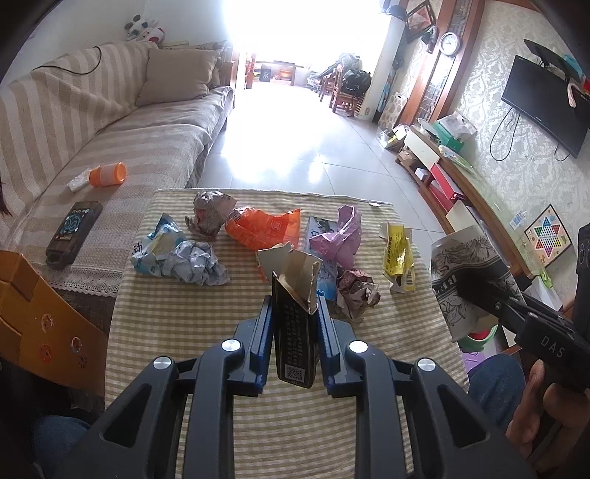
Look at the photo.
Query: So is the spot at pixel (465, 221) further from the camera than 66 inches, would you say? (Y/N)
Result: N
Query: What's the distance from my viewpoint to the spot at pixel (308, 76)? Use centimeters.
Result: The spot at pixel (308, 76) sits about 348.8 centimeters away.
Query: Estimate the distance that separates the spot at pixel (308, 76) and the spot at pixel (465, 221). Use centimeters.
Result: Around 405.6 centimeters, point to point.
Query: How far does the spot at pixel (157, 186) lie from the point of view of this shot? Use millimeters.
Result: The spot at pixel (157, 186) sits about 486 millimeters away.
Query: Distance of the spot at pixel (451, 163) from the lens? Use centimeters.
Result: It's about 119.4 centimeters away.
